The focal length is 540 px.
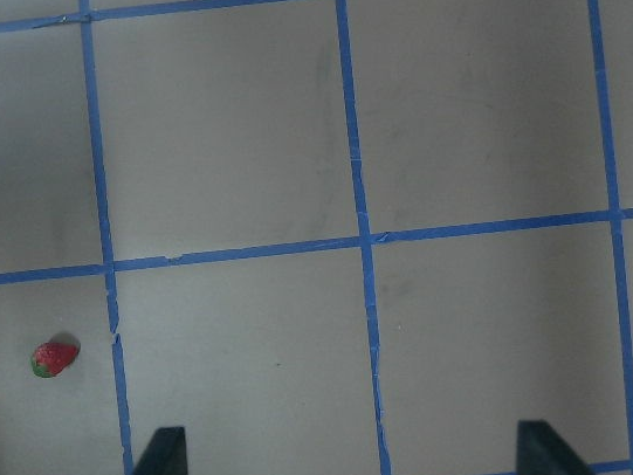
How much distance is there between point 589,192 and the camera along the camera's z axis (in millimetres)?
509

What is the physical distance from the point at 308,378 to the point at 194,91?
0.29 metres

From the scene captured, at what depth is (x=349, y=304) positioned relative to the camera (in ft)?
1.67

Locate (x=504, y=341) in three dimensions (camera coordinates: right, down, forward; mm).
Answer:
(176, 97, 509)

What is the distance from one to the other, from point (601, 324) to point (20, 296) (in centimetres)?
54.5

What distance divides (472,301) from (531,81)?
21.2 centimetres

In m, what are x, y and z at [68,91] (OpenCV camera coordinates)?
(-0.232, -0.136, 0.504)

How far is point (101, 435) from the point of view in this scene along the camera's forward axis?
504 mm

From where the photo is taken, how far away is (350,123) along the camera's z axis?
0.51 metres

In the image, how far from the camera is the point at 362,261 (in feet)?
1.67

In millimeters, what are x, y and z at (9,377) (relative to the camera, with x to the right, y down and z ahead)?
(-289, 132, 504)

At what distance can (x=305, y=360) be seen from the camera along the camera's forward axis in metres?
0.51

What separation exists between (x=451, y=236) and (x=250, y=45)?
25.8cm

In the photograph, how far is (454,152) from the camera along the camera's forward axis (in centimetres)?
50.8

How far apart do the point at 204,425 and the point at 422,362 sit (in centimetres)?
21.3

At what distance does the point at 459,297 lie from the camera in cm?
50.9

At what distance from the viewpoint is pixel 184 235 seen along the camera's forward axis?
0.51 metres

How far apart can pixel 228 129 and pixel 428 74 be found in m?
0.19
